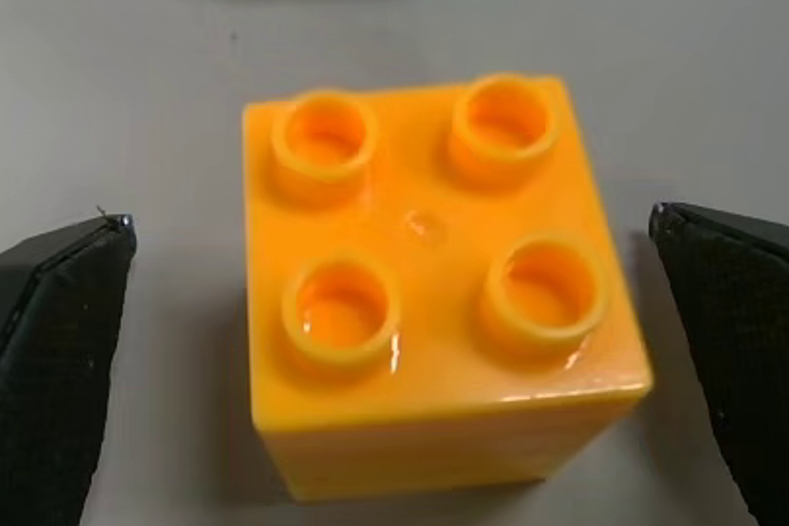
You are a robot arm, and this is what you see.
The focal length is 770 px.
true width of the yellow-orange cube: 36 mm
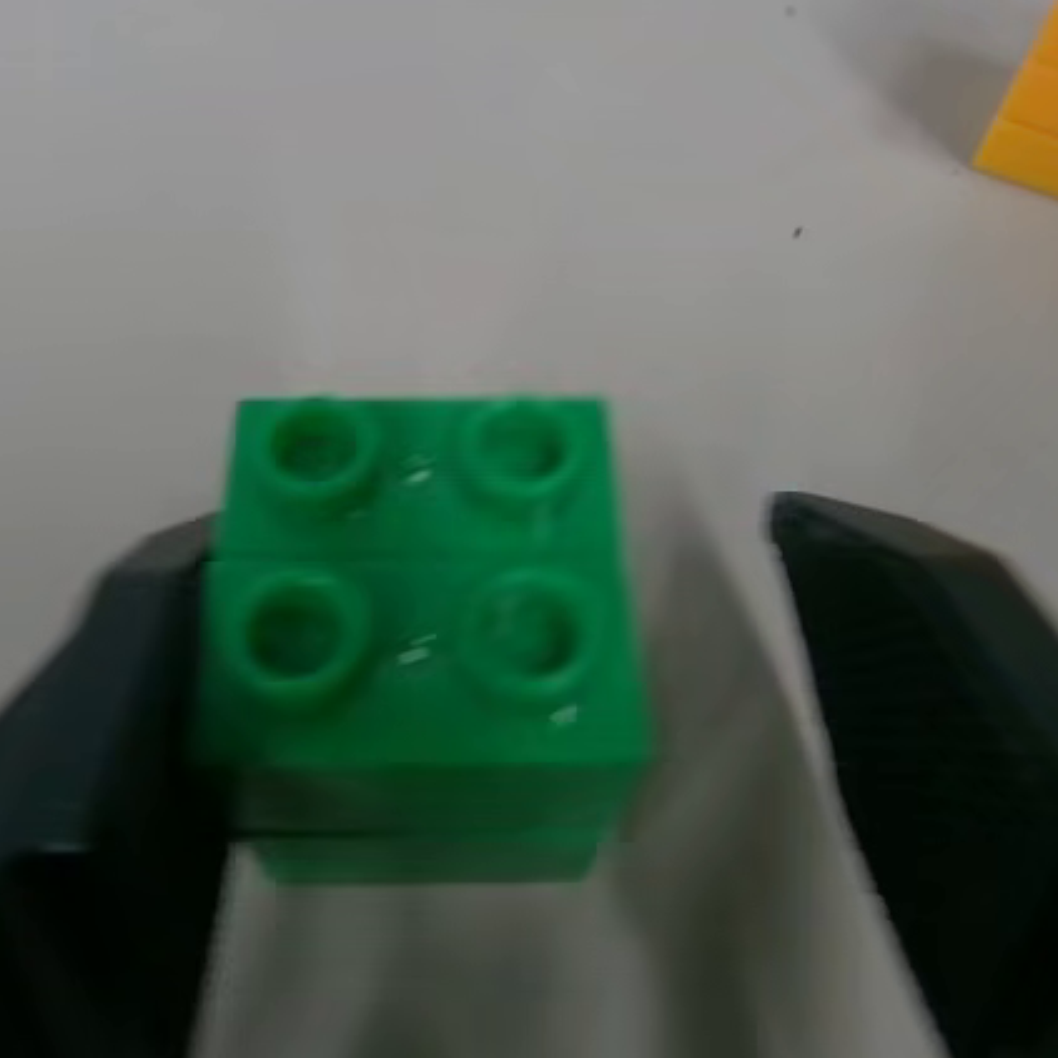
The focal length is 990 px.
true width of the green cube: 33 mm
